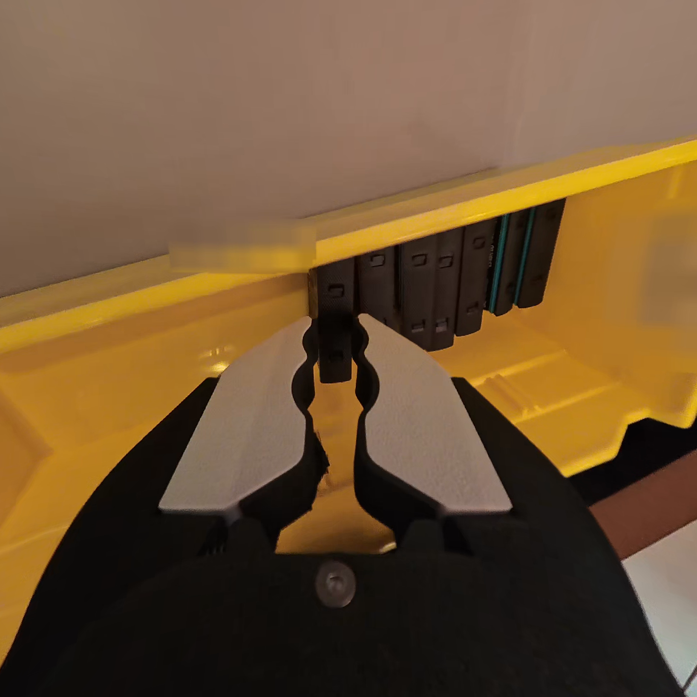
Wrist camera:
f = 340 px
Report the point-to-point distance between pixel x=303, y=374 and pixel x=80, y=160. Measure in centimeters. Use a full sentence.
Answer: The vector from pixel x=303, y=374 to pixel x=80, y=160 has a length of 12.1 centimeters.
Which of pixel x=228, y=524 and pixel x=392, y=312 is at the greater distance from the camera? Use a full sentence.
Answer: Between pixel x=228, y=524 and pixel x=392, y=312, the one lying at greater depth is pixel x=392, y=312.
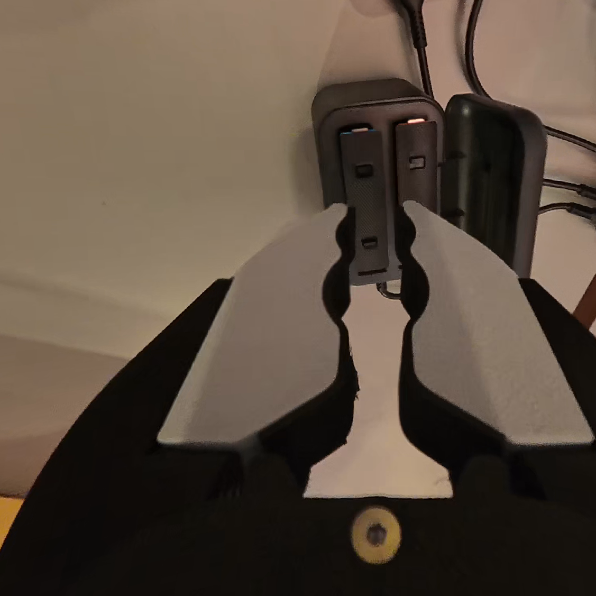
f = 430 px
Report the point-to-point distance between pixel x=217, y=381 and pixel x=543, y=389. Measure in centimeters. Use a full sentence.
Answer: The vector from pixel x=217, y=381 to pixel x=543, y=389 has a length of 5.5 centimeters.
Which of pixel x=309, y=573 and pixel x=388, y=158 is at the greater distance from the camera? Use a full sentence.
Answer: Between pixel x=309, y=573 and pixel x=388, y=158, the one lying at greater depth is pixel x=388, y=158.
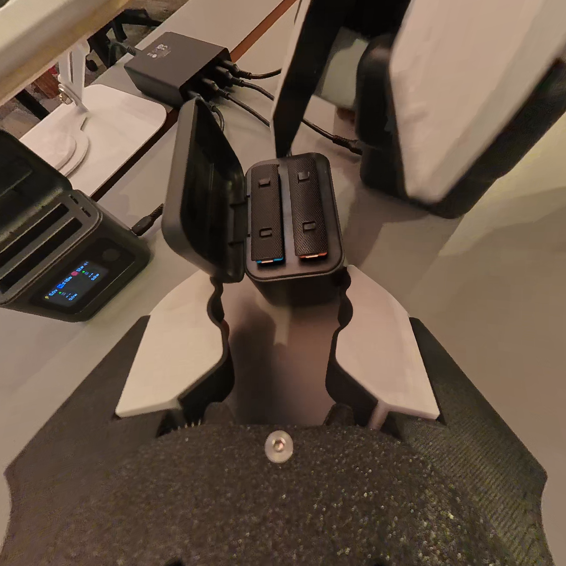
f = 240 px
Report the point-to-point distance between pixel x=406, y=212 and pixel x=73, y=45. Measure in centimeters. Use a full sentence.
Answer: The vector from pixel x=406, y=212 to pixel x=73, y=45 has a length of 24.4 centimeters.
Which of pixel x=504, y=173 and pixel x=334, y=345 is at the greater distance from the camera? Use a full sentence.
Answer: Between pixel x=504, y=173 and pixel x=334, y=345, the one lying at greater depth is pixel x=504, y=173.
